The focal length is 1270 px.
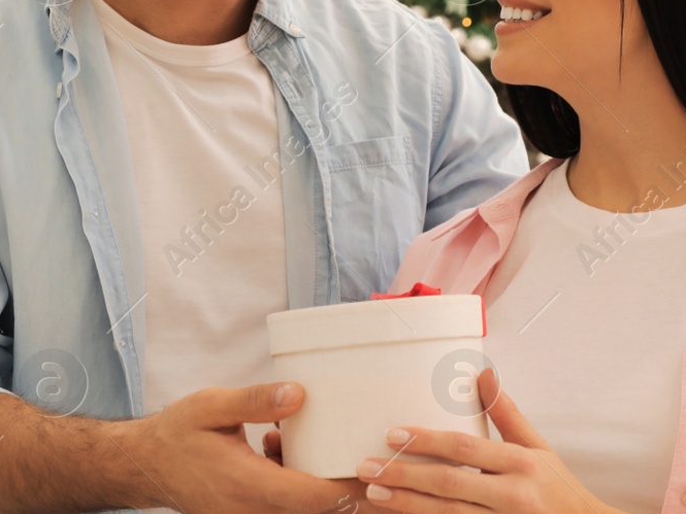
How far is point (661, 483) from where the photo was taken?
4.01 feet

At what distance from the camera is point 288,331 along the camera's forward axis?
1064 millimetres

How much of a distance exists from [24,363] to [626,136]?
735 millimetres

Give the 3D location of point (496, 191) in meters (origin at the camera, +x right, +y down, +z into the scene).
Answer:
(0.21, -0.09, 1.76)

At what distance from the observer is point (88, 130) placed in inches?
60.6

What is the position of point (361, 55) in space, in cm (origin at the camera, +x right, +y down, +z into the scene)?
(3, -28, 173)

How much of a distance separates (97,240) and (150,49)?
0.30 metres

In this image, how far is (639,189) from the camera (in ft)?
4.52

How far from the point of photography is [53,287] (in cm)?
148

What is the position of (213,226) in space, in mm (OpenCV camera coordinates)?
(-163, -39, 1586)

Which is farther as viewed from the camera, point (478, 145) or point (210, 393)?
point (478, 145)

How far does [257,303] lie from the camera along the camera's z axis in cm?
157

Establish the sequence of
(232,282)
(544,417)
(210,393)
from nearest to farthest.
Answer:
(210,393) < (544,417) < (232,282)

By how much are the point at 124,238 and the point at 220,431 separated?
467 millimetres

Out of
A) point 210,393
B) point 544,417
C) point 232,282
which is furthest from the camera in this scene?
point 232,282

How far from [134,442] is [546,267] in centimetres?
49

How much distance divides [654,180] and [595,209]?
70mm

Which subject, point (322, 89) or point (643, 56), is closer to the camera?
point (643, 56)

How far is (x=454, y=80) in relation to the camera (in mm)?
1760

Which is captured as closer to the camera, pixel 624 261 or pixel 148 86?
pixel 624 261

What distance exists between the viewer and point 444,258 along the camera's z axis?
4.82ft

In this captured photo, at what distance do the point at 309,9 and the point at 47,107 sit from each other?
1.41 ft

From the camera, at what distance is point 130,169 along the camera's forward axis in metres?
1.54
